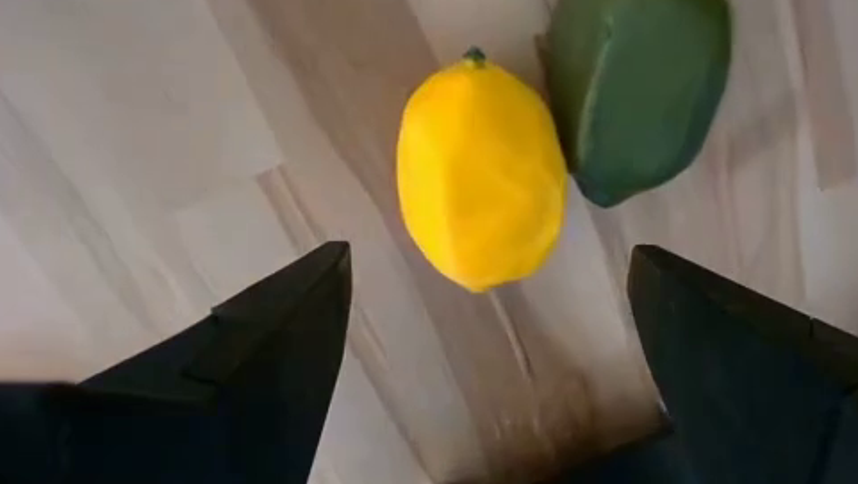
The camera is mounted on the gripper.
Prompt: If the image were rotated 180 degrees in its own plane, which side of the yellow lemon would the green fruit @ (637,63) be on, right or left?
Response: left

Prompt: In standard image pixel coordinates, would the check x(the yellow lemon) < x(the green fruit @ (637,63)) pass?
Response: yes

